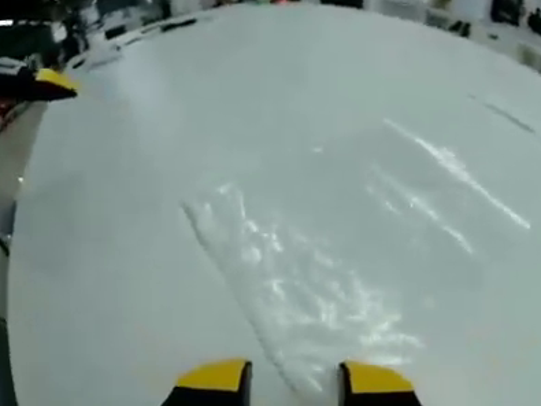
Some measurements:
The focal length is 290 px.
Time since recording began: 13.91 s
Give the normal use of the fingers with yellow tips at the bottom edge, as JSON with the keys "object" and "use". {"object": "gripper fingers", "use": "grasping and holding objects"}
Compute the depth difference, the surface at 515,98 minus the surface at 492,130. 86 millimetres.
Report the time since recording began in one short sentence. The time since recording began is 13.91 s.
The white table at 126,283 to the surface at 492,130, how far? About 385 millimetres, straight-line.
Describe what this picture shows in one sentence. A wide-angle view looks down on a white tabletop with a shiny clear plastic item lying on it, with yellow and black gripper fingertips at the bottom edge and a cluttered background at the top.
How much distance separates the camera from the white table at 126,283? It's roughly 159 millimetres from the lens.
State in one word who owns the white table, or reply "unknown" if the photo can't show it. Unknown
